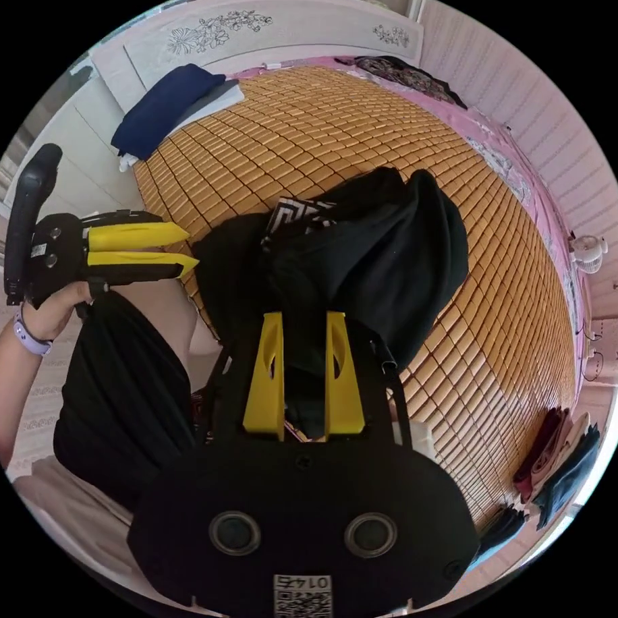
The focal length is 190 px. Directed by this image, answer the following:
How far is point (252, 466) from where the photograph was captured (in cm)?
4.1

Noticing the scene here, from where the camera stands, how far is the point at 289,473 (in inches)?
1.58

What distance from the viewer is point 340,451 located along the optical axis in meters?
0.046

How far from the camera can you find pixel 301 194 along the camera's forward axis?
9.04 inches

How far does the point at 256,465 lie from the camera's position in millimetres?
41
